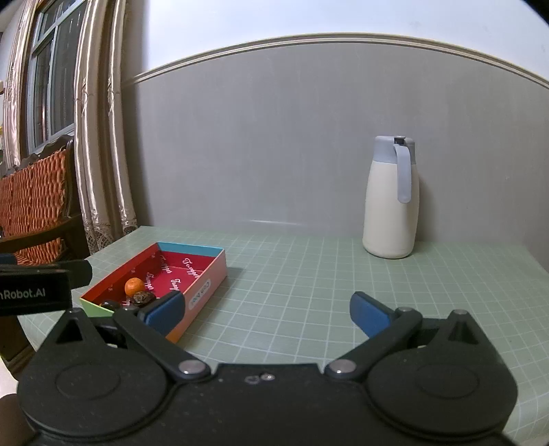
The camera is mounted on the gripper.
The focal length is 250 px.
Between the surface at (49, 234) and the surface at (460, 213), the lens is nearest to the surface at (460, 213).
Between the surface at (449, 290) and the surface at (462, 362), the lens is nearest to the surface at (462, 362).
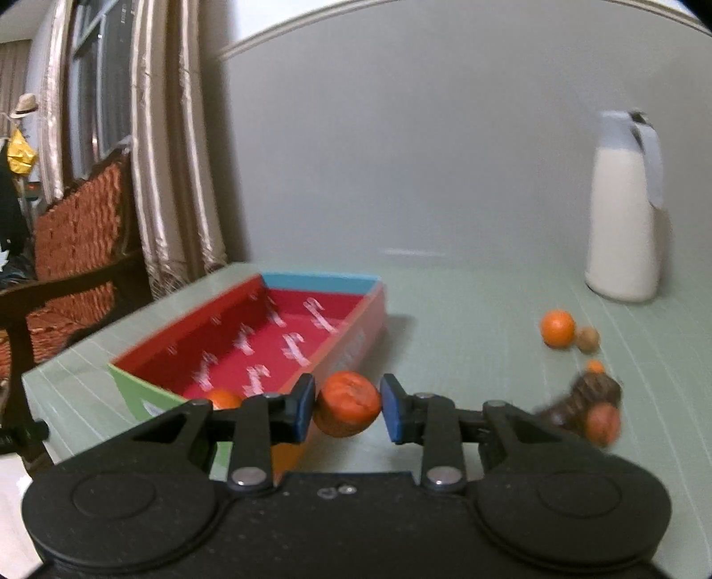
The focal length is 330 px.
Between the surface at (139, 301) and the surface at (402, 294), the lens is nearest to the surface at (402, 294).
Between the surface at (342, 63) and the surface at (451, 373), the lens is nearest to the surface at (451, 373).
